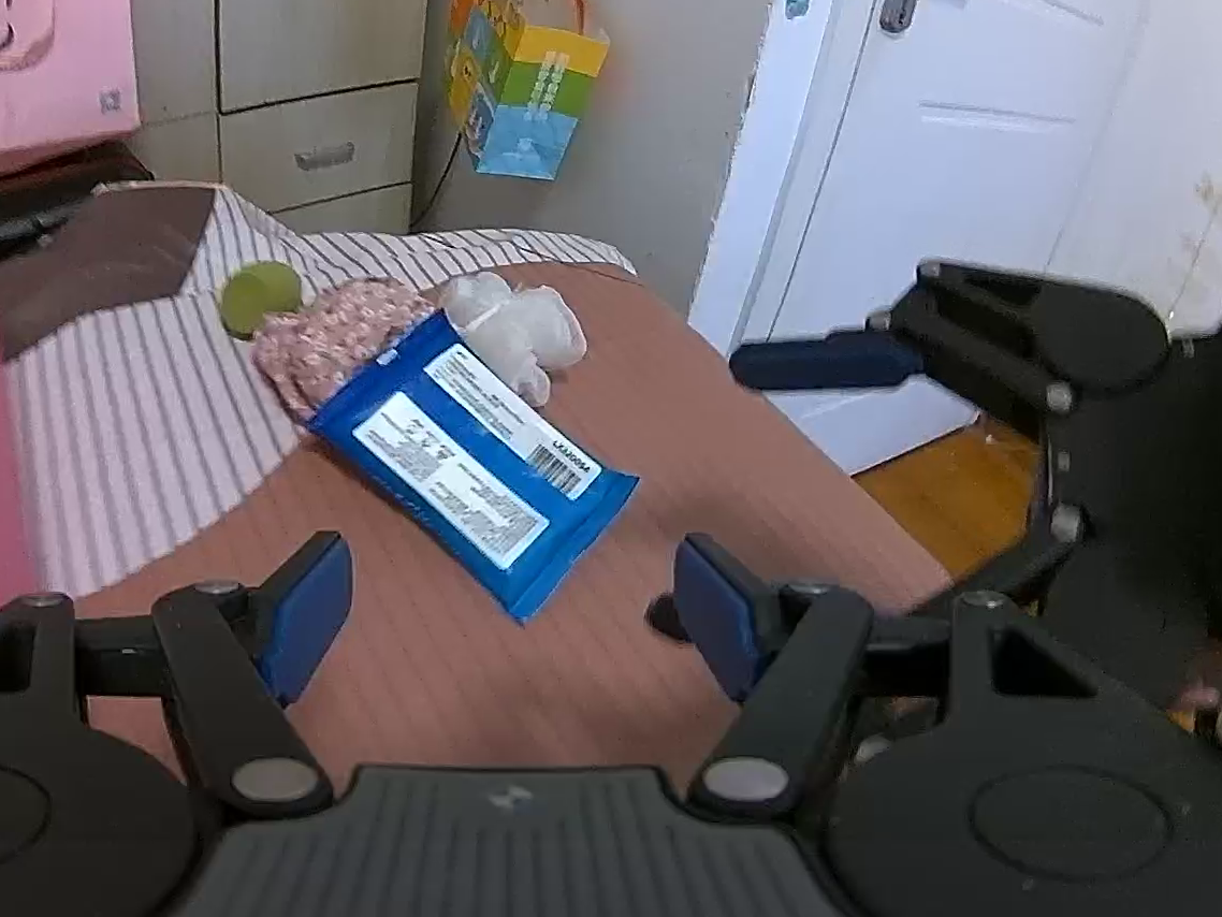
How wide do my fingers need to spread to hold the blue wipes pack? Report lengths in centimeters. No need to be exact. Return JSON.
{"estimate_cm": 7}
Length of the blue wipes pack (longest side)? Report lengths in centimeters. No need to be exact. Return JSON.
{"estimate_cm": 13}
Range to the floral pink cloth at pixel <308, 350>? Report lengths in centimeters. No need to be exact. Return JSON.
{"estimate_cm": 36}
Distance of the floral pink cloth at pixel <308, 350> relative to the green ball at pixel <266, 287>? Report lengths in centimeters. No need to be exact. Return JSON.
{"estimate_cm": 8}
Say which is more distant from the camera: the blue wipes pack or the pink tote bag. Return JSON.
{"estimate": "pink tote bag"}
